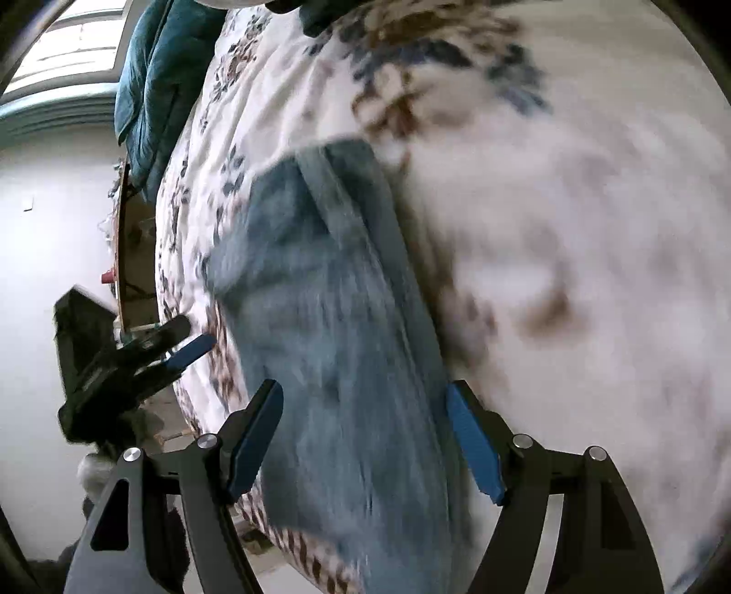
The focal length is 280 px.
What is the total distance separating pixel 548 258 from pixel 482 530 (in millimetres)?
177

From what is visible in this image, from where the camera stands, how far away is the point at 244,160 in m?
0.28

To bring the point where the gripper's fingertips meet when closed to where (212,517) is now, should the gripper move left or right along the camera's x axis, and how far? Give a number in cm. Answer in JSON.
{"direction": "left", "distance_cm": 3.6}

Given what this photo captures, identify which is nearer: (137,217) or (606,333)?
(606,333)

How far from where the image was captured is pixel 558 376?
0.11 m

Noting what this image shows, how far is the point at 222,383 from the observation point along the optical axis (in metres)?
0.39

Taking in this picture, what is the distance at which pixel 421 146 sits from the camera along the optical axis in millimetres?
141

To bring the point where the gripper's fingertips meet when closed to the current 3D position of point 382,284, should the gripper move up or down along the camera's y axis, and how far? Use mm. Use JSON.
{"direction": "up", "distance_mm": 49}

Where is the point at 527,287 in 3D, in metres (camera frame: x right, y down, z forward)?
(0.075, -0.011, 0.116)

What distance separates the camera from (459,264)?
0.456 feet

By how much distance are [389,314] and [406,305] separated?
10 mm

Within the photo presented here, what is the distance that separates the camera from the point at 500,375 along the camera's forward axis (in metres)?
0.13

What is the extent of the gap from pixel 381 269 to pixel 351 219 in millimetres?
29

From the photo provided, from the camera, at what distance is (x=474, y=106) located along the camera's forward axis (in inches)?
4.51

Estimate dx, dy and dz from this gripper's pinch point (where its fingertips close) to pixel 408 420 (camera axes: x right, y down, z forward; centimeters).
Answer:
(1.9, 1.7, 0.1)

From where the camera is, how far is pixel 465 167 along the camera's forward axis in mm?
126

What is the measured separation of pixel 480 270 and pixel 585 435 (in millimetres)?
103

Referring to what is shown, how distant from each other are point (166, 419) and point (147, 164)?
1802 millimetres

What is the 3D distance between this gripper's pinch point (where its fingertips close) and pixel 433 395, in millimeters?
32

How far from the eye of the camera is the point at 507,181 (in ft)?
0.37

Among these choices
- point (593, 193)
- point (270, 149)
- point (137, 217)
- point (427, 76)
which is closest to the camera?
point (593, 193)

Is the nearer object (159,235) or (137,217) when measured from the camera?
(159,235)

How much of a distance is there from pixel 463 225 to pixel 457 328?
5.4 centimetres

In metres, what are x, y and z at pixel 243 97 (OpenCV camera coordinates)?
(-0.169, -0.291, 0.279)

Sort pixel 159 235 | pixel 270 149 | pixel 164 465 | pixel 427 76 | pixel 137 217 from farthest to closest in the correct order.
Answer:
pixel 137 217
pixel 159 235
pixel 270 149
pixel 427 76
pixel 164 465

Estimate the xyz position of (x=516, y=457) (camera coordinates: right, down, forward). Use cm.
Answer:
(4.4, 4.3, 6.6)
